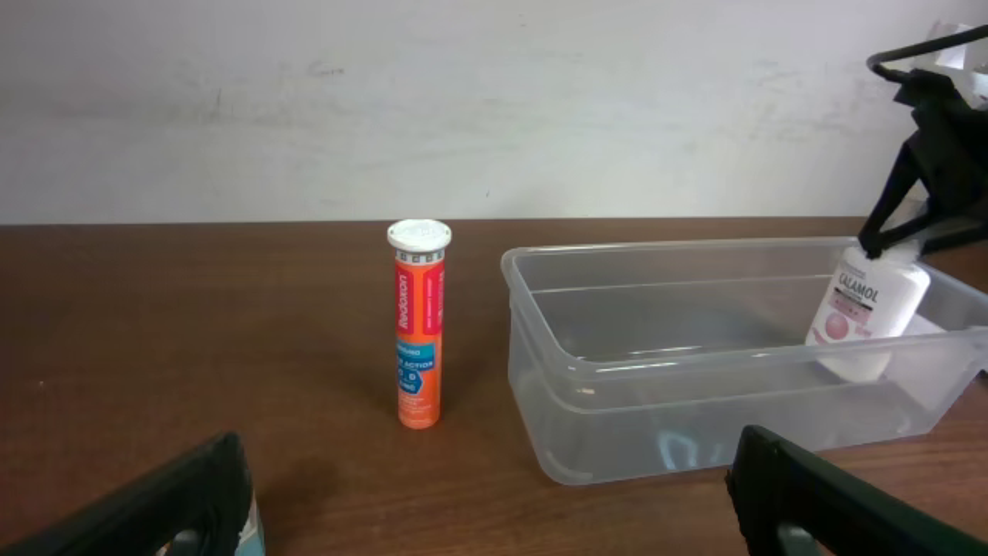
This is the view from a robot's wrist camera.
### Does reaching the white bottle mean moving the hand left or right?
Right.

### How far is the container at pixel (615, 308) displaced sideways from the gripper fingers (mm)?
90 mm right.

### How far away from the viewer does the container at pixel (615, 308) sit (mm)?
379 mm.

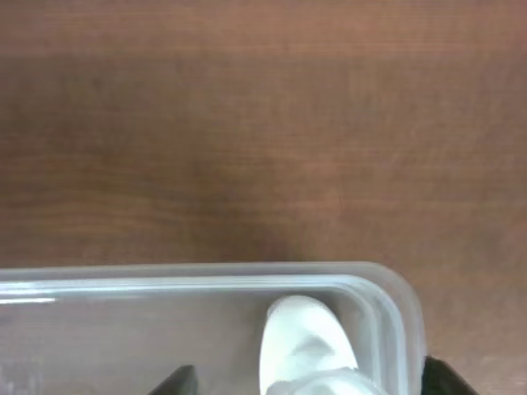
### Does reaching the container at pixel (24, 352) mean moving the hand left or right?
Left.

### How far away from the viewer does the container at pixel (24, 352) sit (mm)?
232 mm.

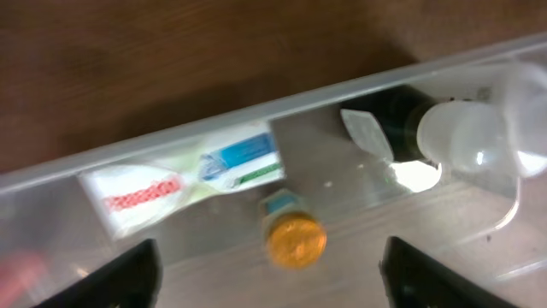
### Does reaching the small jar mean moving the hand left or right?
Right.

### How far away from the viewer does the small jar sit (mm)?
190 mm.

